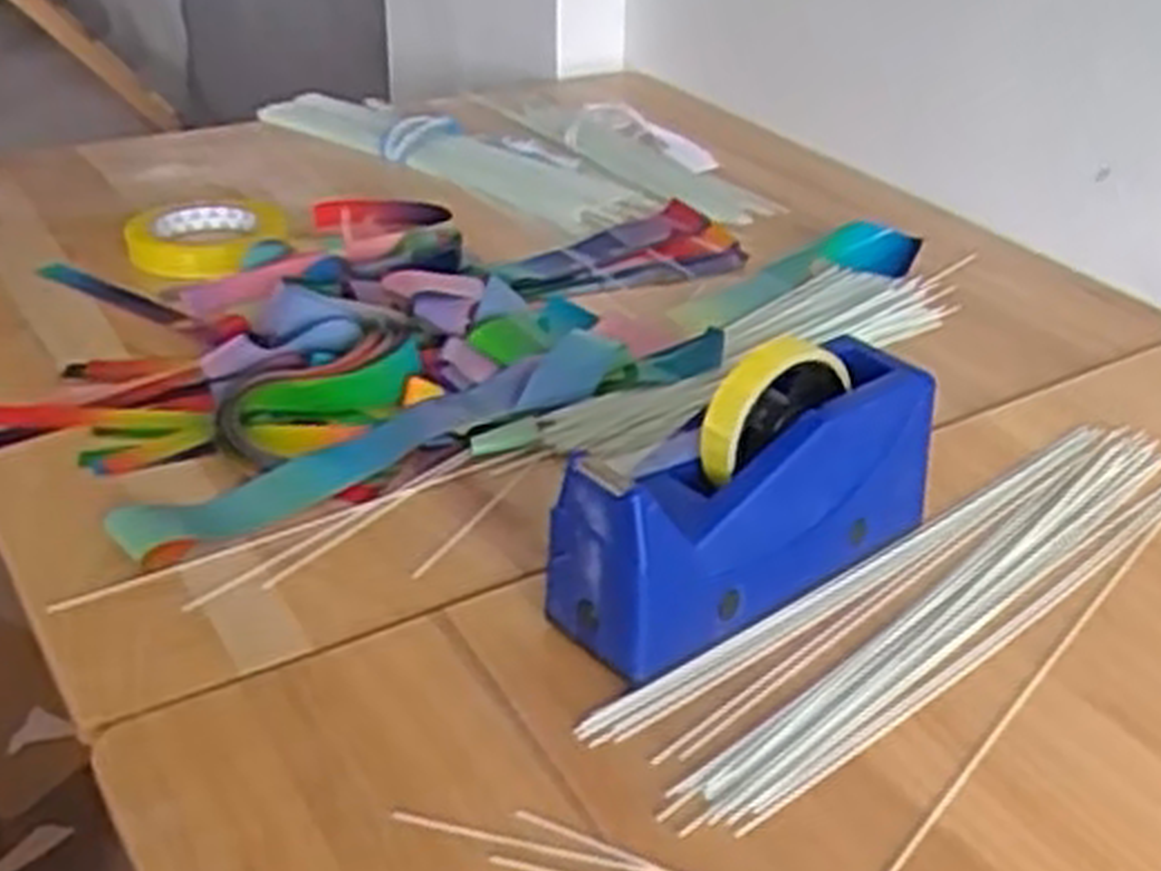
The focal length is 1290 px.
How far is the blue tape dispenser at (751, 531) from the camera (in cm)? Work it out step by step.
Endpoints: (544, 606), (934, 411)
Physical size ≈ 21.1 cm
Apparent size = √((934 − 544)² + (606 − 411)²) = 436 px
Distance from the camera = focal length × physical size / apparent size = 1290 × 21.1 / 436 = 62.4 cm
